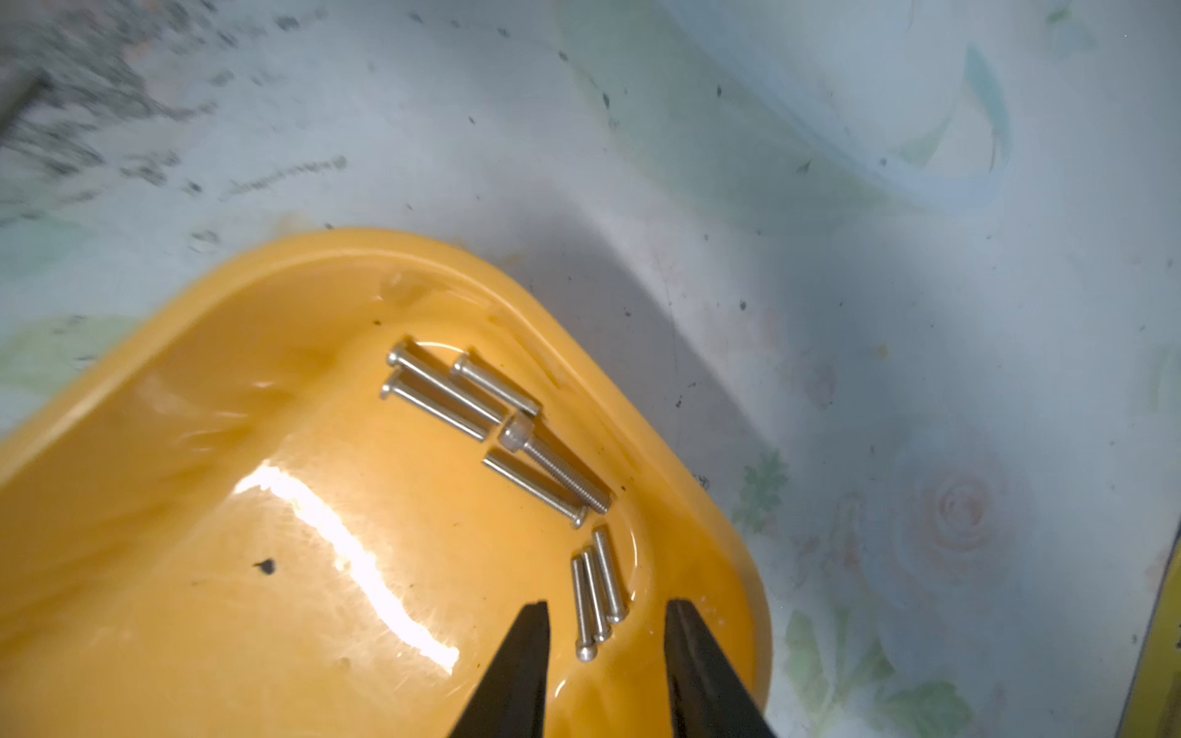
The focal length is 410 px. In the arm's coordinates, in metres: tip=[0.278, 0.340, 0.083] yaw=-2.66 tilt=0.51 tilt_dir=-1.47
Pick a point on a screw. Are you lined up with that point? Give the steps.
Screw: pixel (518, 439)
Where the gripper would land: (564, 524)
Offset right in the picture ≈ -0.019 m
Offset up in the picture ≈ 0.031 m
Picture right, in the arm's axes = (cos(yaw), sin(yaw)) = (cos(-2.66), sin(-2.66)) = (-0.886, -0.463)
Picture up, in the arm's axes = (-sin(yaw), cos(yaw)) = (0.463, -0.886)
Move = offset right × picture right + offset up × picture up = -0.019 × (-0.886, -0.463) + 0.031 × (0.463, -0.886) = (0.031, -0.019) m
Goal = tip + move = (0.278, 0.340) + (0.031, -0.019) = (0.309, 0.321) m
Length of the move = √(0.031² + (-0.019)²) = 0.036 m
Lined up (within 0.02 m)? 0.036 ≥ 0.02, so no
